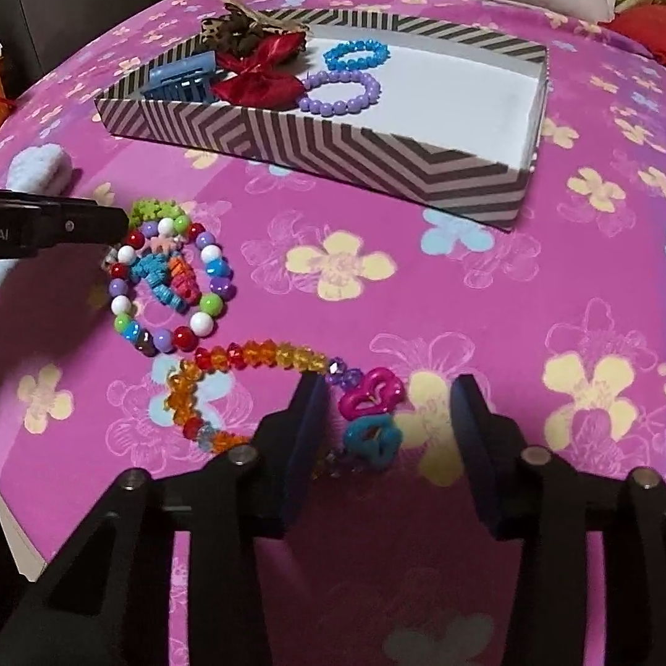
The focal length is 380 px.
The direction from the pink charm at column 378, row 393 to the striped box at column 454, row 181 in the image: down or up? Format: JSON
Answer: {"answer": "up"}
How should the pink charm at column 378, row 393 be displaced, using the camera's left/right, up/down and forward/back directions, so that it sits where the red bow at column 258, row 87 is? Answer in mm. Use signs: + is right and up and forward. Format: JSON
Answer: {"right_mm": -90, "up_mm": 183, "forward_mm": 115}
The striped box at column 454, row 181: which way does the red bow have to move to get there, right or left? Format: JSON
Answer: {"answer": "right"}
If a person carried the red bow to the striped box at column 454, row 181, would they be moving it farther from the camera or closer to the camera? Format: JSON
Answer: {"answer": "closer"}
